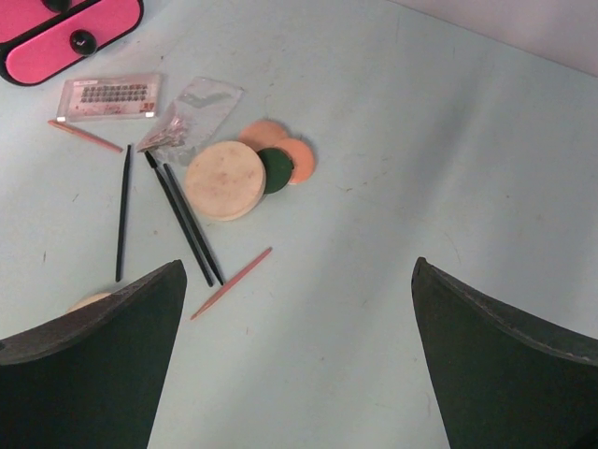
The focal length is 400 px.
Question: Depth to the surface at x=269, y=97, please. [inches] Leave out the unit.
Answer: 19.7

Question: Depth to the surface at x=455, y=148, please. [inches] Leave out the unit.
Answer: 18.5

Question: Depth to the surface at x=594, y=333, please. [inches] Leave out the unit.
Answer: 15.0

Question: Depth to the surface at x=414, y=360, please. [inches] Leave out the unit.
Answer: 14.7

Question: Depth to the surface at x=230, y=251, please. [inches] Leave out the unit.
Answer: 16.5

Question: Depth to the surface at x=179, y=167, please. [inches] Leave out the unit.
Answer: 18.1

